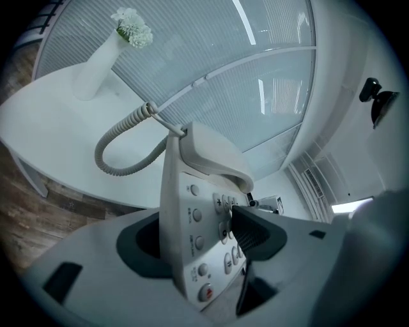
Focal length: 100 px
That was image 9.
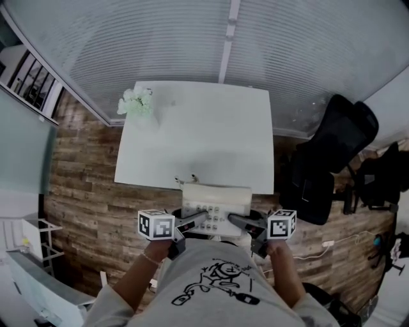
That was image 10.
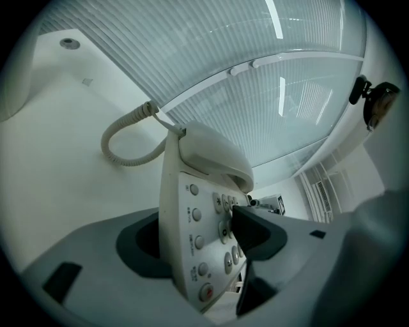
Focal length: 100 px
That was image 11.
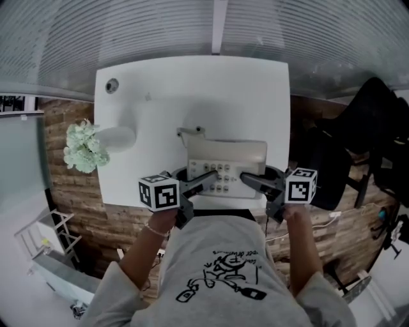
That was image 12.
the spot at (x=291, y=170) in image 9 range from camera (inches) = 105.2
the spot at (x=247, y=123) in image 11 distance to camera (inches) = 20.7
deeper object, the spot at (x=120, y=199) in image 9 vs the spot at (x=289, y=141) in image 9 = spot at (x=289, y=141) in image 9
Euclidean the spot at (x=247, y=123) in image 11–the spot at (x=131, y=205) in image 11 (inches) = 24.9
